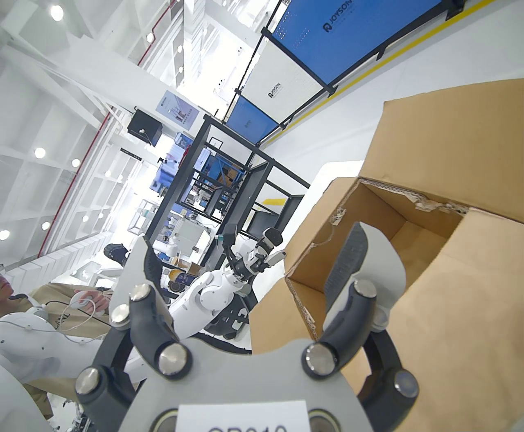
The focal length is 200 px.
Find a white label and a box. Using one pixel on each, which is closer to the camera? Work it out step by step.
White label: at (272, 416), depth ≈ 5.4 cm
Box: at (455, 327), depth ≈ 14.9 cm
Depths: 5.4 < 14.9
Answer: white label
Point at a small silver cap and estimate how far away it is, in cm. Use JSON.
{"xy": [88, 380], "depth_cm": 6.3}
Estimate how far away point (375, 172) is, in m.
0.299
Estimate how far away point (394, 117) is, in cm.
27.6
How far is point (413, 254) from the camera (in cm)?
34.4
